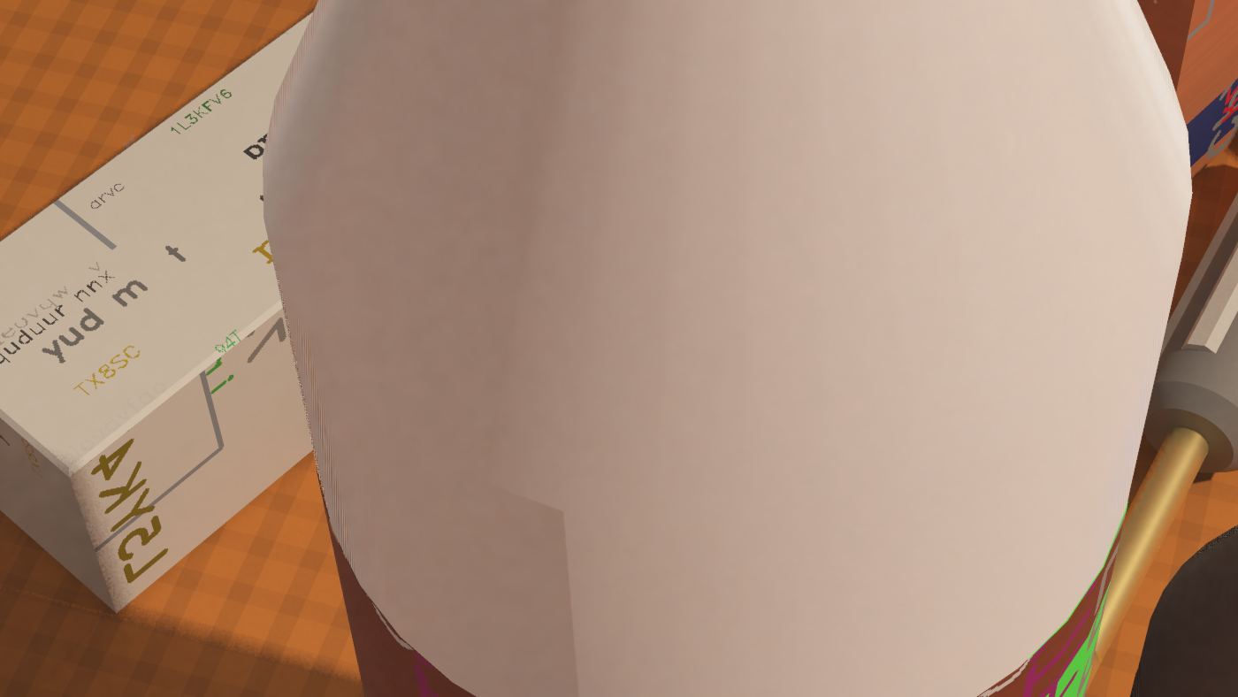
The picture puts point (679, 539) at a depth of 19.4 cm.
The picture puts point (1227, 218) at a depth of 43.1 cm.
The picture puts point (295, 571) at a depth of 41.2 cm.
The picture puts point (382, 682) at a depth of 24.5 cm.
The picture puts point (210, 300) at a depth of 39.6 cm.
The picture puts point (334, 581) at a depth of 41.1 cm.
